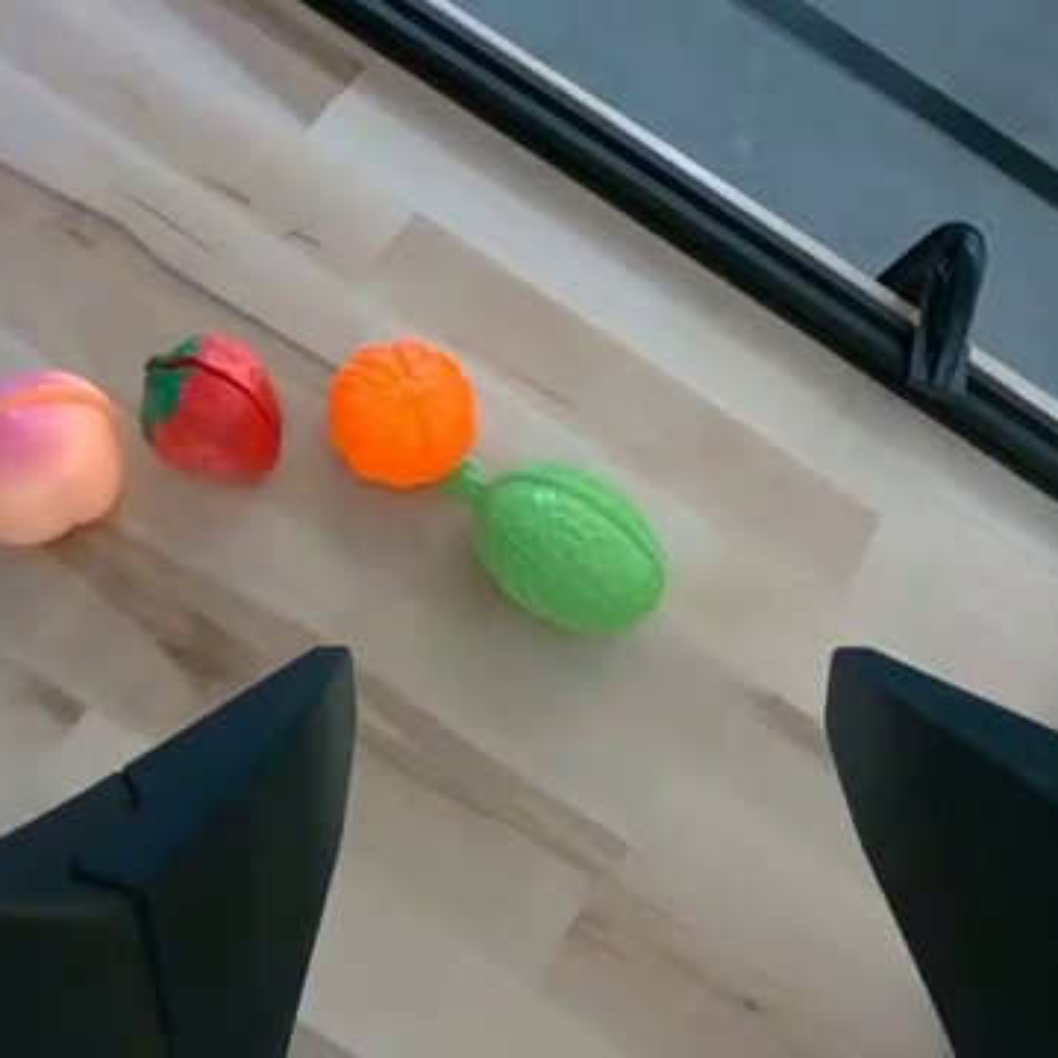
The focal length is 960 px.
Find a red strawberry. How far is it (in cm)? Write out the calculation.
Pixel: (210, 407)
Edge pixels: (211, 336), (211, 477)
Span in the image = 477 - 336 = 141 px
True span ≈ 4.6 cm
Distance from the camera = focal length × true span / span in the image = 960 × 4.6 / 141 = 31.3 cm
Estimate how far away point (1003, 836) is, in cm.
7.6
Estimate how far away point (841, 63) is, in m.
1.700
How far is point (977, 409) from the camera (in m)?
0.388
